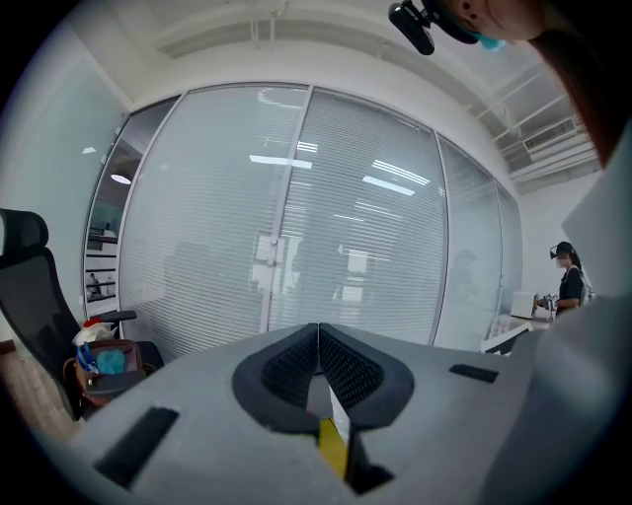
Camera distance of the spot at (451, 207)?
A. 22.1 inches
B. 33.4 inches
B.

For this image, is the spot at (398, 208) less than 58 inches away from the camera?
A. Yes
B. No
A.

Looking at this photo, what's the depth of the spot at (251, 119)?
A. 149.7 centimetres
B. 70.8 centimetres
B.

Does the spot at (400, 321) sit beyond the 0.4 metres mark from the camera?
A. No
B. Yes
B.

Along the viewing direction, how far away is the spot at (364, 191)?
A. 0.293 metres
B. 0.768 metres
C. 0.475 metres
B.

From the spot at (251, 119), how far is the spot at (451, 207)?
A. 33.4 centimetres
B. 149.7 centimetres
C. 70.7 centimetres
B.

